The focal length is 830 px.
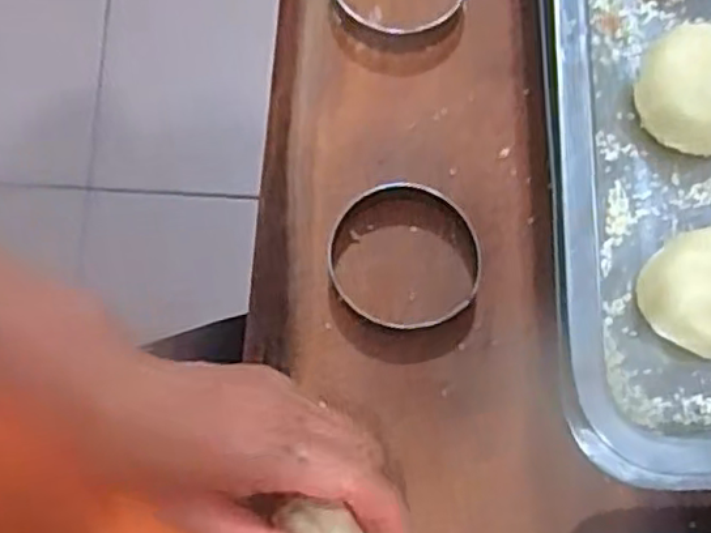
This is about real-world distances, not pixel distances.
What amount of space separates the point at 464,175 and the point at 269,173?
0.09 meters

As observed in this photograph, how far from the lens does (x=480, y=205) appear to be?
1.266 ft

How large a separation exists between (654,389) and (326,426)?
0.14 metres

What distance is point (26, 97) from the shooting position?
51.73 inches

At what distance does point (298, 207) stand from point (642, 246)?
0.15 meters

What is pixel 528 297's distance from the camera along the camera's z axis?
37.6 cm

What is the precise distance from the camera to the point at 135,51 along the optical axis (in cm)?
129.4

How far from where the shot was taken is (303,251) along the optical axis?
37.9cm

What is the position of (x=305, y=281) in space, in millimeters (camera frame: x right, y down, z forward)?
(-21, 8, 373)

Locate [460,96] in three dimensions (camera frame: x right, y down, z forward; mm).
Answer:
(51, -78, 406)

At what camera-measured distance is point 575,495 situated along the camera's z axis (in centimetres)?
34.2

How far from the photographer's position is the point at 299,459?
28.0 centimetres

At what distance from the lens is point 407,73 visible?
0.41m

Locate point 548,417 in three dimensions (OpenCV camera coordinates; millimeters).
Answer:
(86, 67, 355)

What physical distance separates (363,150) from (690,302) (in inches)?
6.49

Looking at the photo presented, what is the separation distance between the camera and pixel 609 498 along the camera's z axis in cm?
34.2

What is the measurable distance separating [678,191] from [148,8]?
3.596 ft
